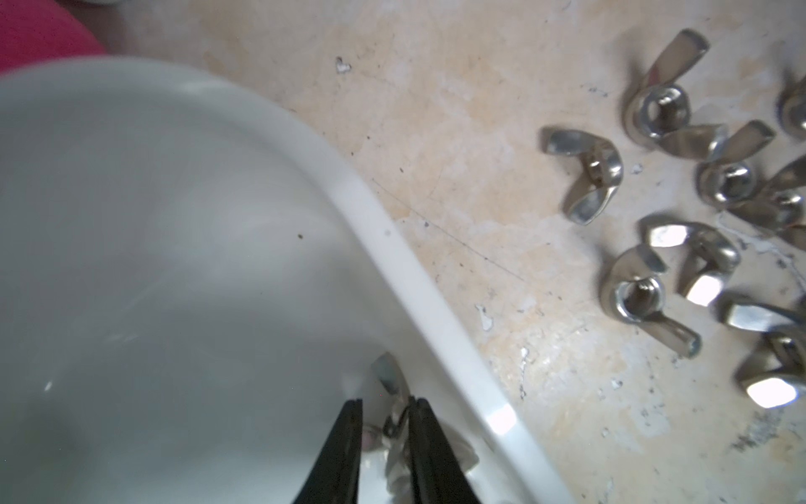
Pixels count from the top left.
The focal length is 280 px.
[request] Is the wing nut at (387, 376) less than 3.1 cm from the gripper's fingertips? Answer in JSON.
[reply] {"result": true}
